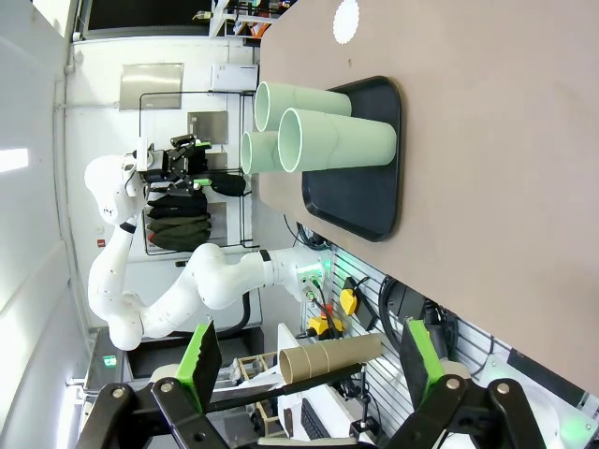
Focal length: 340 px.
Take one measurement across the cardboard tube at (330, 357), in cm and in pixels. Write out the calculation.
Physical size ≈ 7.1 cm
Edges: (328, 340), (333, 370)
Size in the image = sqrt((333 - 328)^2 + (370 - 340)^2) = 30 px
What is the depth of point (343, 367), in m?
0.760
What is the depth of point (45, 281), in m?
2.938
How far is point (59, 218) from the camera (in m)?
3.585
